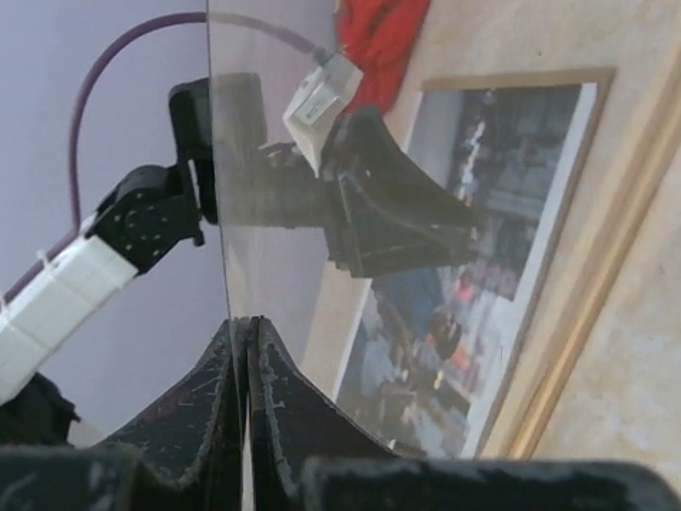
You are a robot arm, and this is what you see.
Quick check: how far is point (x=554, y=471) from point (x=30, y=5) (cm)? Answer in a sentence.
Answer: The estimated distance from point (x=30, y=5) to point (x=554, y=471) is 93.9 cm.
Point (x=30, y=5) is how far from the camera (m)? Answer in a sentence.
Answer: From the lens, point (x=30, y=5) is about 0.789 m away.
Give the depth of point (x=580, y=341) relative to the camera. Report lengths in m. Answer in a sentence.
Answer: The estimated depth of point (x=580, y=341) from the camera is 0.420 m.
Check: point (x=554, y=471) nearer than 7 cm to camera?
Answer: yes
